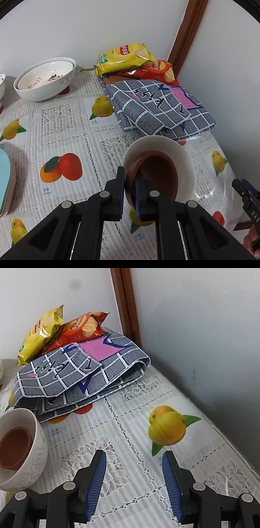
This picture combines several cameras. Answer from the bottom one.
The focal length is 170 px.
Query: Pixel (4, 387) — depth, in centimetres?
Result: Looks like 38.7 cm.
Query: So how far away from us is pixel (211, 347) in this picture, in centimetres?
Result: Roughly 30.9 cm from the viewpoint.
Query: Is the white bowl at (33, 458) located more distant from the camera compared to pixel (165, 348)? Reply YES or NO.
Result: NO
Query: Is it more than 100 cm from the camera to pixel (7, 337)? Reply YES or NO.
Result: NO
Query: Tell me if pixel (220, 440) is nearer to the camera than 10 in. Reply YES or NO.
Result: YES
